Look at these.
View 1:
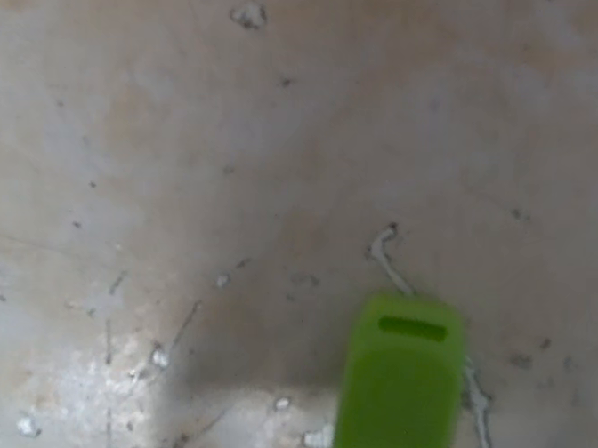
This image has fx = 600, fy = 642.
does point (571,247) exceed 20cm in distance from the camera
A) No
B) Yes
A
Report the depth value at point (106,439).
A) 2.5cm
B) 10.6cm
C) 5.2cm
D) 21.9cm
B
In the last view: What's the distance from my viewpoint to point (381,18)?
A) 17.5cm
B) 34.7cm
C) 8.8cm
C
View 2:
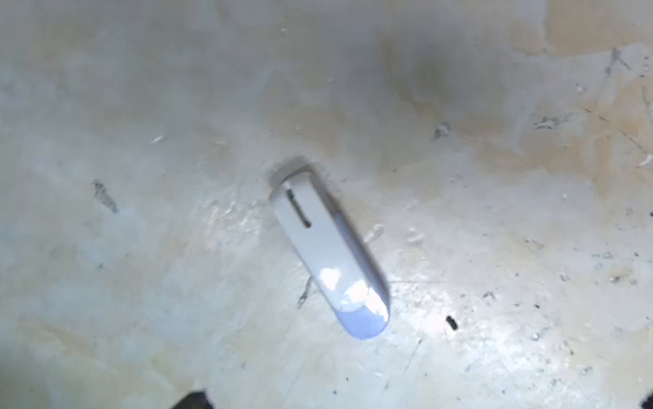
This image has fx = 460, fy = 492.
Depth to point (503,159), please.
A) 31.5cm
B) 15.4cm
B
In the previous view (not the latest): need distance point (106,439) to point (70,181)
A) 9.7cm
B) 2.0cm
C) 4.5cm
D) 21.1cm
C
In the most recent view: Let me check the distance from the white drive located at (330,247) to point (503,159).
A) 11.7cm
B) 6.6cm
B
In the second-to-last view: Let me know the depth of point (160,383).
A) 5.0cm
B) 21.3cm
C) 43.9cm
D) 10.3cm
D
